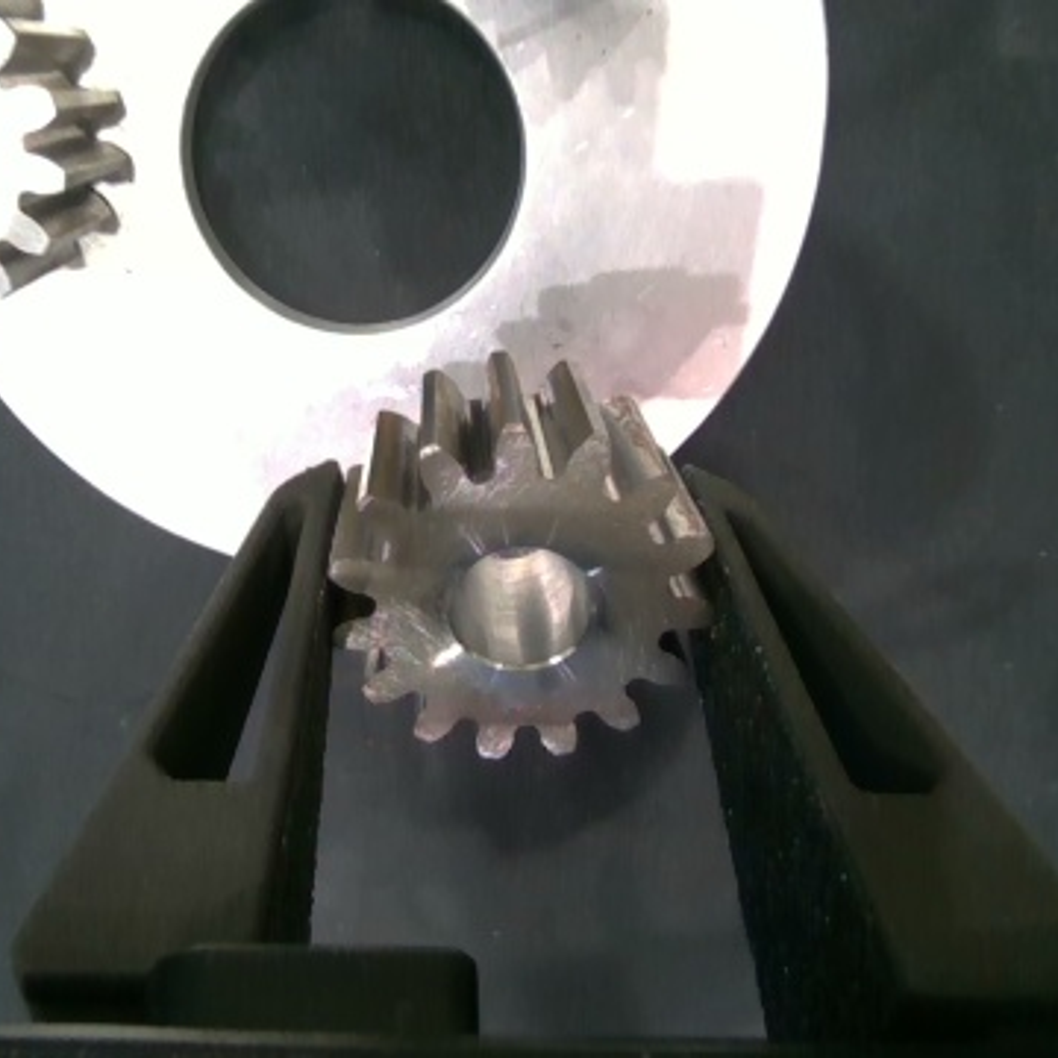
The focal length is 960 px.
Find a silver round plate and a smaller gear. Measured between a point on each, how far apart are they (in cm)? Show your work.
Silver round plate: at (665, 265), depth ≈ 14.9 cm
Smaller gear: at (521, 589), depth ≈ 10.6 cm
Offset in the image plane ≈ 5.5 cm
Depth offset = 14.9 - 10.6 = 4.3 cm
Total distance = √(offset in the image plane² + depth offset²) = √(5.5² + 4.3²) = 7.0 cm
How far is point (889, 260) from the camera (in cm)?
15.3
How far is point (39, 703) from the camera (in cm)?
19.0
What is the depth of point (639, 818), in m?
0.204
